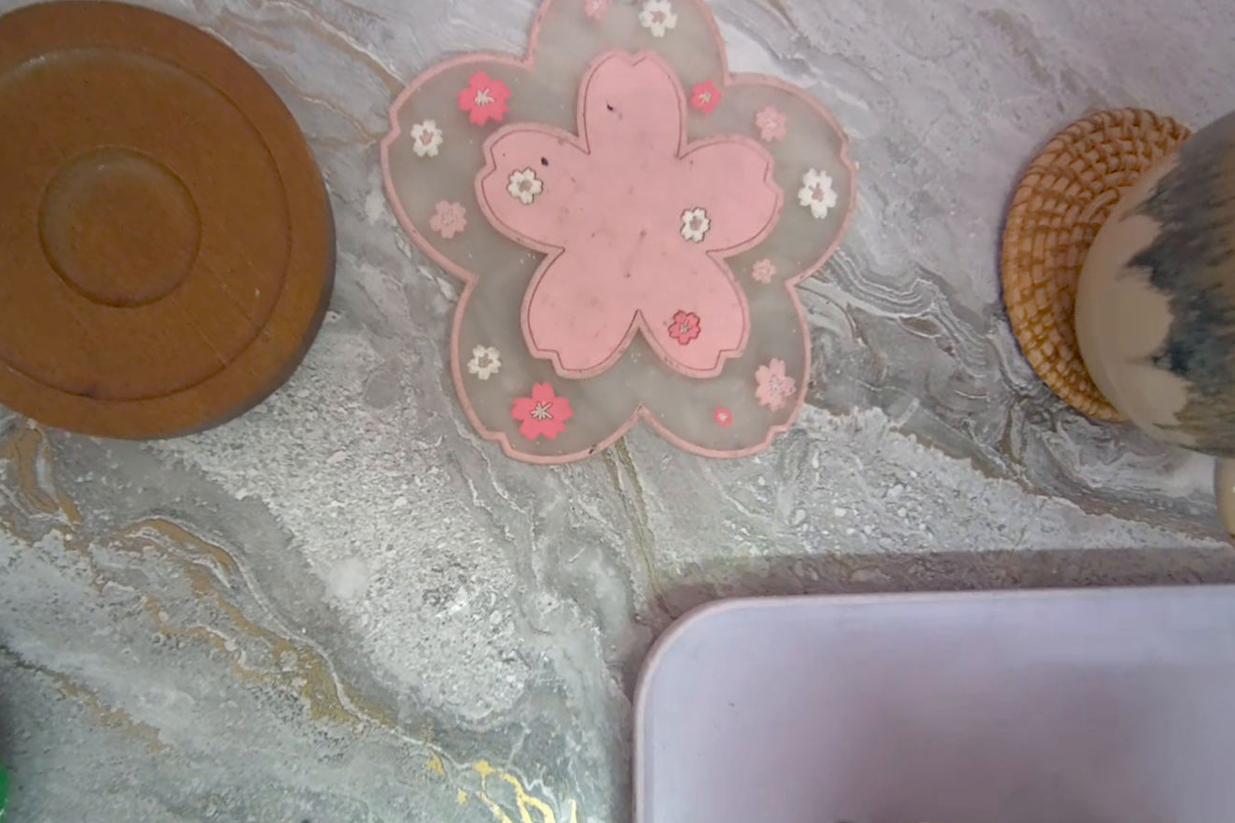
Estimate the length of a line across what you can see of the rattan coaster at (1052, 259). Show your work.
True size: about 9.9 cm
Edge pixels: (1046, 385), (1115, 109)
Size in the image = sqrt((1115 - 1046)^2 + (385 - 109)^2) = 284 px
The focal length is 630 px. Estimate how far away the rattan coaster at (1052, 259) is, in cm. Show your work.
Depth = focal length * true size / size in the image = 630 * 9.9 / 284 = 22.0 cm
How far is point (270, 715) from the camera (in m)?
0.191
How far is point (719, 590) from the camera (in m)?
0.215
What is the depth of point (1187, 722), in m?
0.247
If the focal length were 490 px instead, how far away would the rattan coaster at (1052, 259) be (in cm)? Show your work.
Depth = focal length * true size / size in the image = 490 * 9.9 / 284 = 17.1 cm
